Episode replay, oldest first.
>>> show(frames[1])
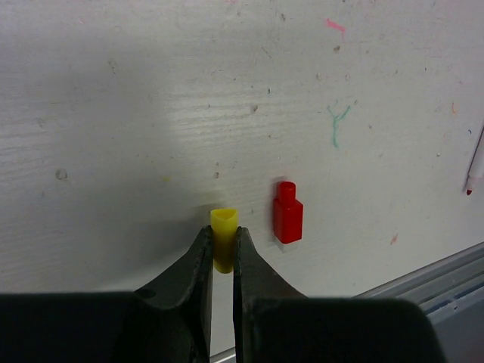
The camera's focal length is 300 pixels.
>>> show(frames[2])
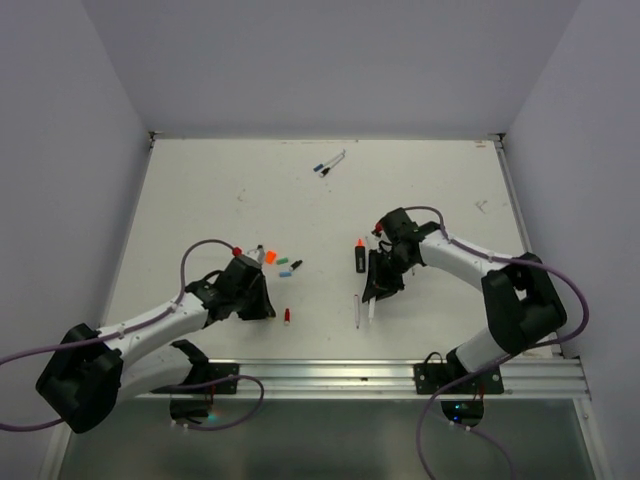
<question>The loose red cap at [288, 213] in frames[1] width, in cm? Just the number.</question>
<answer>1.6</answer>
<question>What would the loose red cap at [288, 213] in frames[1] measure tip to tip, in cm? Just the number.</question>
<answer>3.6</answer>
